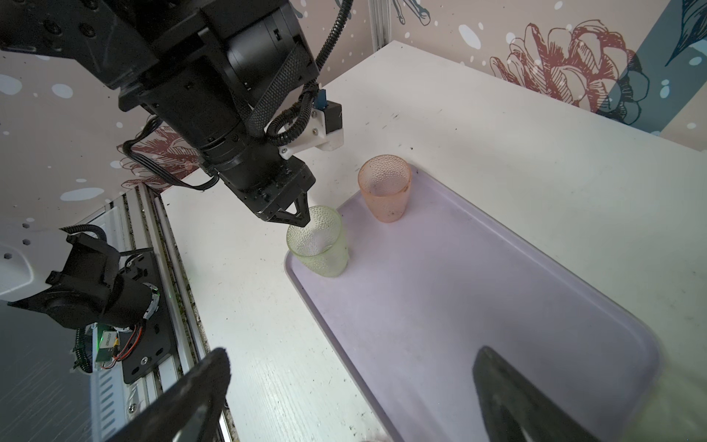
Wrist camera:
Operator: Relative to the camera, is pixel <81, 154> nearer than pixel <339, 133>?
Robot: No.
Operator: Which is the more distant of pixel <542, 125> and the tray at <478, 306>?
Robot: Pixel <542, 125>.
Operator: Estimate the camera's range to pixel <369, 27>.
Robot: 70 cm.
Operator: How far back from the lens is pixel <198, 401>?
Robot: 8 cm.
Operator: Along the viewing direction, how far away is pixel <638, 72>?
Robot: 38 cm.
